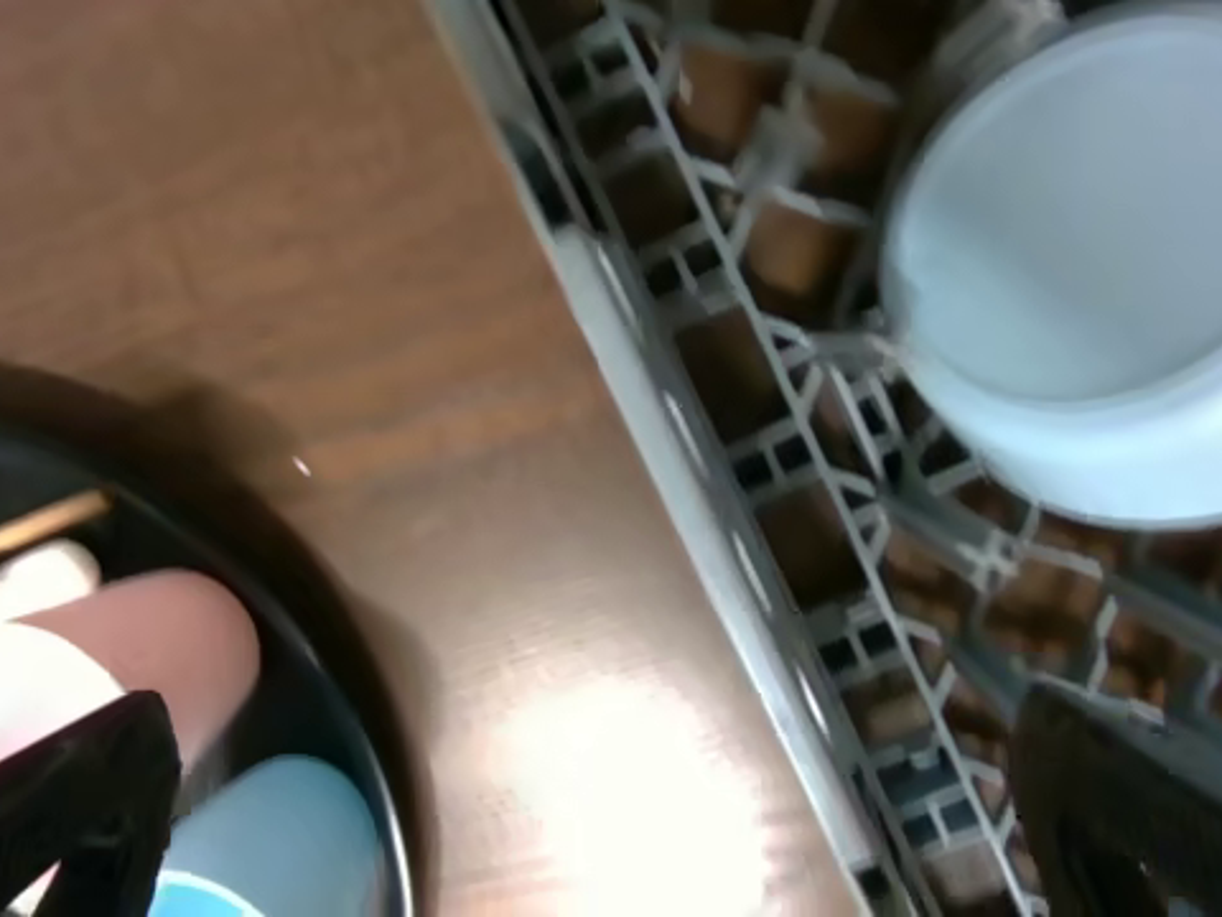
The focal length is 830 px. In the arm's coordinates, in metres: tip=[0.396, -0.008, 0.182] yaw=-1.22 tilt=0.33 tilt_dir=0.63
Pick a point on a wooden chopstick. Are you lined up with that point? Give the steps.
Wooden chopstick: pixel (80, 508)
Going straight down, the gripper lands at: (646, 497)
Offset right in the image ≈ -0.199 m
Offset up in the image ≈ -0.007 m
Image right, in the arm's axes = (cos(yaw), sin(yaw)) = (cos(-1.22), sin(-1.22)) = (0.344, -0.939)
Image up, in the arm's axes = (-sin(yaw), cos(yaw)) = (0.939, 0.344)
Move = offset right × image right + offset up × image up = -0.199 × (0.344, -0.939) + (-0.007) × (0.939, 0.344) = (-0.075, 0.184) m
Goal = tip + move = (0.396, -0.008) + (-0.075, 0.184) = (0.321, 0.176) m
Length of the move = √((-0.075)² + 0.184²) = 0.199 m
Lined up (within 0.02 m)? 0.199 ≥ 0.02, so no
